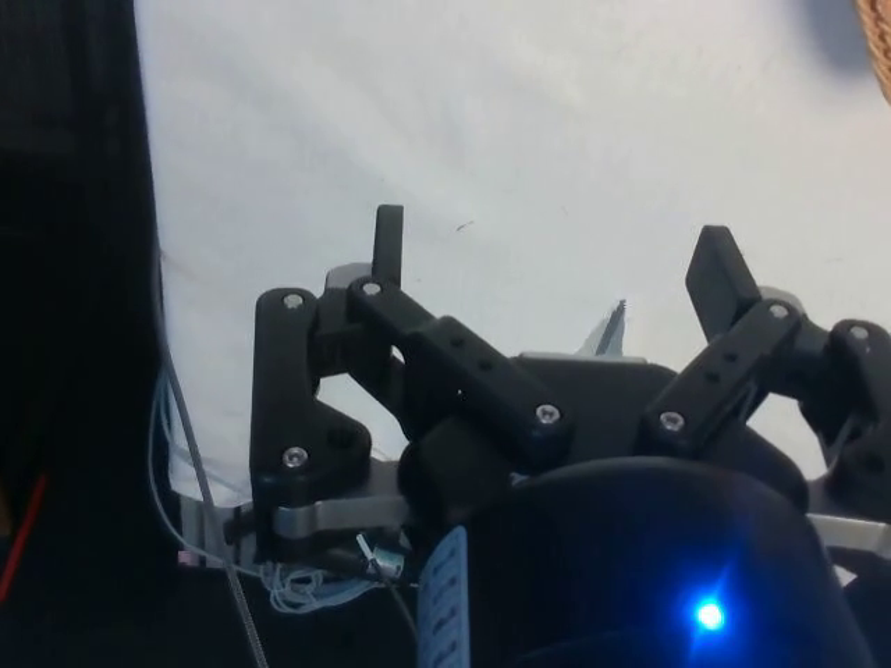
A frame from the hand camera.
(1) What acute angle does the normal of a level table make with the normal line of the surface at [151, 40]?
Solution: about 0°
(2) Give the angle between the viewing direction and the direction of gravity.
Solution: about 44°
